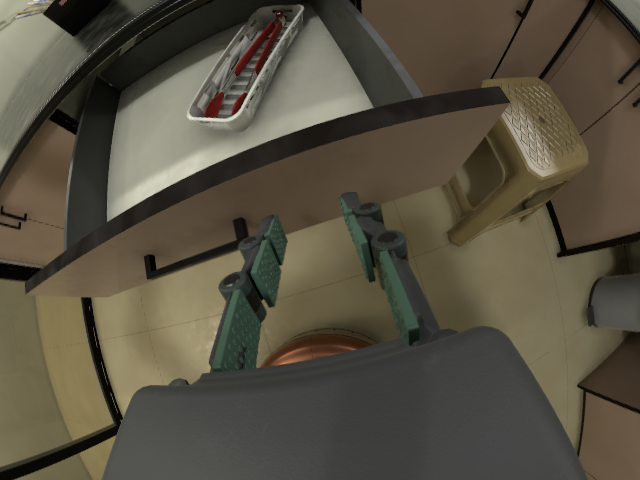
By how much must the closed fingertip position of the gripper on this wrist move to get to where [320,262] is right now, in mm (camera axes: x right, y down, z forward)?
(7, 86, 757)

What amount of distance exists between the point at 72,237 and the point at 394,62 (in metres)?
0.538

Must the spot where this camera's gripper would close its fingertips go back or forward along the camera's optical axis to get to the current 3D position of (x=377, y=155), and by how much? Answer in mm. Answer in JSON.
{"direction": "forward", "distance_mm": 22}

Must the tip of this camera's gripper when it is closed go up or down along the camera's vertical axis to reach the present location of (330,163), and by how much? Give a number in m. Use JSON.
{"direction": "up", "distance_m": 0.051}

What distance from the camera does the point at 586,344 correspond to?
2.227 feet

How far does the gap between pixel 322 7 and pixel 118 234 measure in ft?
1.669

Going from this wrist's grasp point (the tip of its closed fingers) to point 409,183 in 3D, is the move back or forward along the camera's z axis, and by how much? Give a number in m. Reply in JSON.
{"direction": "forward", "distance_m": 0.111}

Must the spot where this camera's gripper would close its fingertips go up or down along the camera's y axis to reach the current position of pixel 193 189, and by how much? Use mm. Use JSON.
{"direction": "up", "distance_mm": 30}

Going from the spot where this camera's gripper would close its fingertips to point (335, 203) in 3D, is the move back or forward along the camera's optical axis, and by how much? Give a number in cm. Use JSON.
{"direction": "forward", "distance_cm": 10.8}

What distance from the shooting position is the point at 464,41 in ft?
1.407

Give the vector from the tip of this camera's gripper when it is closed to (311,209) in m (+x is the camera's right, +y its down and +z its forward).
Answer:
(-0.004, -0.027, 0.105)

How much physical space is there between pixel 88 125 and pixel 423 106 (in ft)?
1.979

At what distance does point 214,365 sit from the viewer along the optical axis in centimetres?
7.4

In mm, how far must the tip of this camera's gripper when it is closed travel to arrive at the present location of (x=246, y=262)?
53

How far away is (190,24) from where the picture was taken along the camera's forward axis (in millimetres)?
362

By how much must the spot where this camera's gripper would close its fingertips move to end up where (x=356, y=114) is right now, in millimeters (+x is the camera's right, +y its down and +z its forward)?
(29, -78, -12)

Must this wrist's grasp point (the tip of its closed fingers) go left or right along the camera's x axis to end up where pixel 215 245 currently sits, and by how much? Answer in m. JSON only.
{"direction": "left", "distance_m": 0.120}

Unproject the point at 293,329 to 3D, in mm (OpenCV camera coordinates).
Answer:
(-96, 325, 900)

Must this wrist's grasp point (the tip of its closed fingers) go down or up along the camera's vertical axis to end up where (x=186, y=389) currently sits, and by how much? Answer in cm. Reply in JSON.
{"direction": "down", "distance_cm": 4.0}

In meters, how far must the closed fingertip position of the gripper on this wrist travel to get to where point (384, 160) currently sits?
0.091
